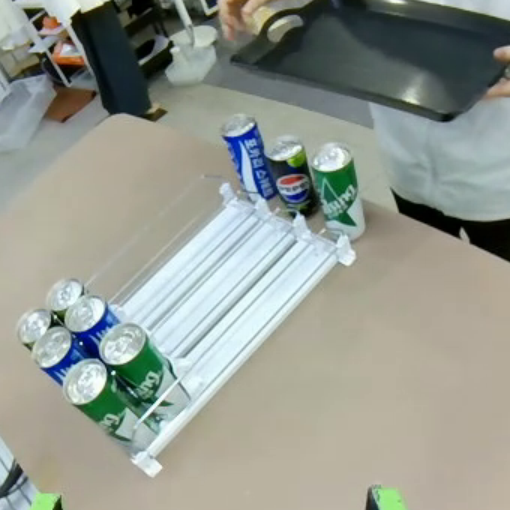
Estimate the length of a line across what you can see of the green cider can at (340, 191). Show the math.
Actual size: about 4.9 cm
Edge pixels: (319, 195), (357, 188)
Size in the image = sqrt((357 - 319)^2 + (195 - 188)^2) = 39 px
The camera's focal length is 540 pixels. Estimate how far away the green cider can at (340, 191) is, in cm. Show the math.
Distance from the camera = focal length * actual size / size in the image = 540 * 4.9 / 39 = 67.8 cm
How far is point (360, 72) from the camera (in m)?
0.57
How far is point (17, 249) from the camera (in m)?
0.96
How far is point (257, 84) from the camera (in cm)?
265.6
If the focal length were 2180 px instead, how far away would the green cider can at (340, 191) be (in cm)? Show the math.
Distance from the camera = focal length * actual size / size in the image = 2180 * 4.9 / 39 = 273.9 cm
